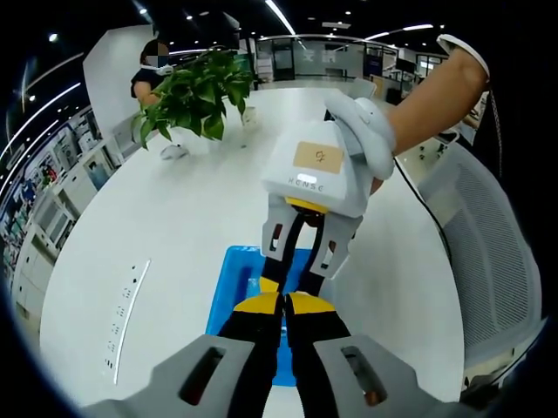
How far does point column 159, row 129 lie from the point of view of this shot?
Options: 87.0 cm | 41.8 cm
41.8 cm
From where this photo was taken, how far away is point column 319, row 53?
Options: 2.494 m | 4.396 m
4.396 m
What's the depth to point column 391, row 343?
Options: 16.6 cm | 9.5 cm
16.6 cm
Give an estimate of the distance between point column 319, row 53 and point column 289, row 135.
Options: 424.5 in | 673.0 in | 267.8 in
267.8 in
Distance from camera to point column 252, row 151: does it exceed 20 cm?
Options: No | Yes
Yes
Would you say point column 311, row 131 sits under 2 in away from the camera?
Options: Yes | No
No
